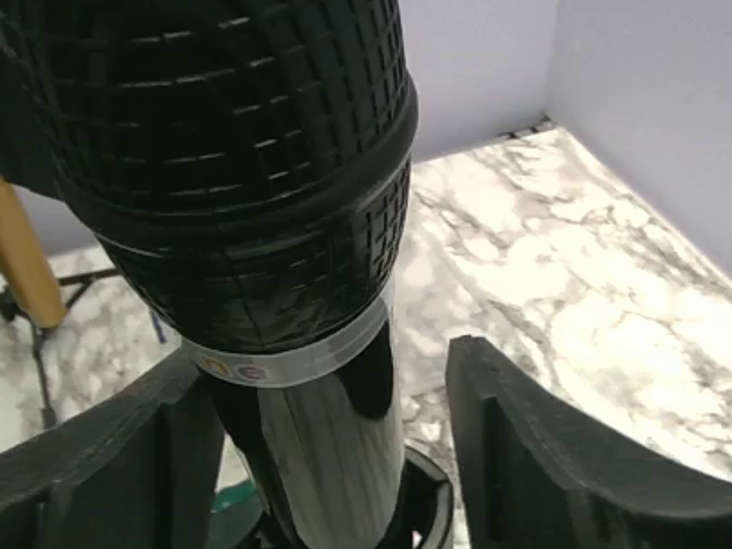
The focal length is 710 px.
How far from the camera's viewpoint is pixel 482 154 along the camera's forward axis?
2.699 feet

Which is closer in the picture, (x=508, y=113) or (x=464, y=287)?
(x=464, y=287)

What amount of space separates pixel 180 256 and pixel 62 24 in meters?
0.027

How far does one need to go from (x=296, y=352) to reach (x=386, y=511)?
0.064 meters

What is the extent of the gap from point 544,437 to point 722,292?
64.5 centimetres

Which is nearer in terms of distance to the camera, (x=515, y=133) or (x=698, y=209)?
(x=698, y=209)

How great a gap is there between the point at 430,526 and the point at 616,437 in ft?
0.296

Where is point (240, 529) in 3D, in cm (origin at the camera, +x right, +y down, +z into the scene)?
(-3.0, 6.1, 17.2)

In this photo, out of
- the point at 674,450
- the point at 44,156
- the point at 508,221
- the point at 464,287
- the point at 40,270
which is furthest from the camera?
the point at 508,221

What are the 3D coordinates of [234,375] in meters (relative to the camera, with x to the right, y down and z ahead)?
(-0.020, 0.015, 0.107)

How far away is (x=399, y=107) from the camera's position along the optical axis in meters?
0.084

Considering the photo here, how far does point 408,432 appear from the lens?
567 mm

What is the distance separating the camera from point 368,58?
0.249 feet

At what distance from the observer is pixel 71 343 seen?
648 mm

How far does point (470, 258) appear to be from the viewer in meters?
0.702

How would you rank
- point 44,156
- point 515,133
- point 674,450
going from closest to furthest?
point 44,156 < point 674,450 < point 515,133

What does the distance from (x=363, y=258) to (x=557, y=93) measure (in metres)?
0.832

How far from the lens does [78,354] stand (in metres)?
0.637

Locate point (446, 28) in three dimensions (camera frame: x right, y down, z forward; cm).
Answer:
(8.8, -26.9, 77.1)

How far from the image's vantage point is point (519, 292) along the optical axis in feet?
2.189

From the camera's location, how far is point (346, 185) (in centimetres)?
8.1

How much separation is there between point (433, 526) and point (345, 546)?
0.099 ft

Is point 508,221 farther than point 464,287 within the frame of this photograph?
Yes
